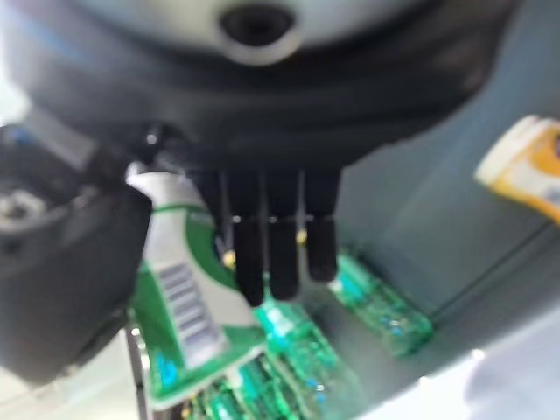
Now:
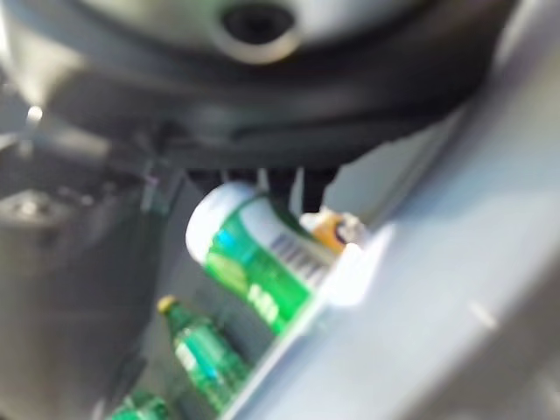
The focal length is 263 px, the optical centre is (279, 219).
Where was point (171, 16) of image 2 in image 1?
moved
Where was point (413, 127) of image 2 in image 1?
on the gripper
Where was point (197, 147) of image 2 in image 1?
on the gripper
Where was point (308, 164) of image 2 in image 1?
on the gripper
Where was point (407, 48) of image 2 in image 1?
on the gripper
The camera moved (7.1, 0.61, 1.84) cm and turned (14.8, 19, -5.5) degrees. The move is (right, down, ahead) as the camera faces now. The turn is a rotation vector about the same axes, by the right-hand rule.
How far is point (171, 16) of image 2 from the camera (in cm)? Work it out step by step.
Match in image 1: it moved, so can't triangulate
Estimated depth: about 4.1 cm
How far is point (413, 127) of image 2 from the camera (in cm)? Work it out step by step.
Match in image 1: it moves with the camera, so can't triangulate
Estimated depth: about 6.1 cm
